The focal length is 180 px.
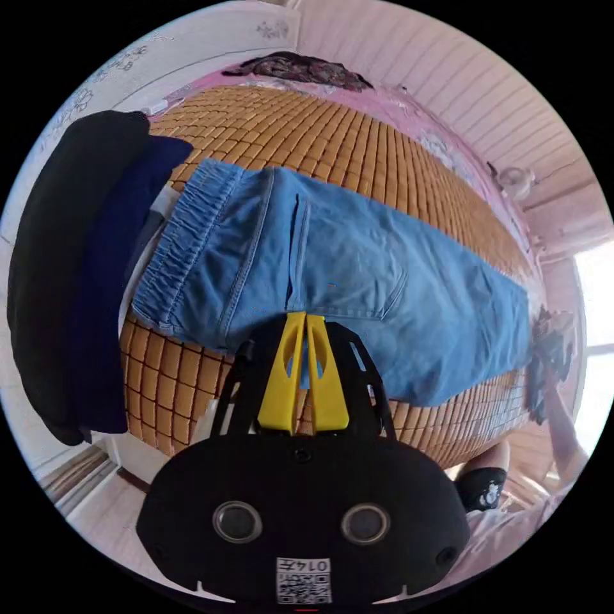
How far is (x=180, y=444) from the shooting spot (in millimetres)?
146

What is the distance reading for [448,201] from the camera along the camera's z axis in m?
0.306

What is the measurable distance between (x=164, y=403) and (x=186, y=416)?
0.101 ft

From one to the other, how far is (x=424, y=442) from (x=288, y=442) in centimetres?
34.8

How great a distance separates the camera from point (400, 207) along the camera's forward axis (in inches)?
9.89

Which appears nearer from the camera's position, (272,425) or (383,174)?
(272,425)

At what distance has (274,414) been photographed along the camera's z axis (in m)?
0.062

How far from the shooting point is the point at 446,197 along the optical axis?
30.7 centimetres

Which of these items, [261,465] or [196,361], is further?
[196,361]

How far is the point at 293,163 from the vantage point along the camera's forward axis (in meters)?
0.219

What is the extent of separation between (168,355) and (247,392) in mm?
156

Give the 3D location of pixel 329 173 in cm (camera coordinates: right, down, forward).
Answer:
(3.1, -21.9, 23.1)

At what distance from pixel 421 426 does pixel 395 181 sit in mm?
446

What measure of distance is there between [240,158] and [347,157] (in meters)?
0.184

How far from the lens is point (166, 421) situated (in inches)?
5.74

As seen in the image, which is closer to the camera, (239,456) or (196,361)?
(239,456)

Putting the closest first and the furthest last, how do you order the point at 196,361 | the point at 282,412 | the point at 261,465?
the point at 261,465 → the point at 282,412 → the point at 196,361

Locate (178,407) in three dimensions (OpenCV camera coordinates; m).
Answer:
(-0.148, 0.106, 0.153)

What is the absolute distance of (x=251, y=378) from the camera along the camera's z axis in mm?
76

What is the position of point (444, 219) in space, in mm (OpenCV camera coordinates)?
(281, -196, 284)

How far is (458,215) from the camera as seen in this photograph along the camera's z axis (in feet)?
1.018

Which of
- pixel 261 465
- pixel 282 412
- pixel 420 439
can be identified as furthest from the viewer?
pixel 420 439

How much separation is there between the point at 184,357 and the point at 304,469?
0.180 m
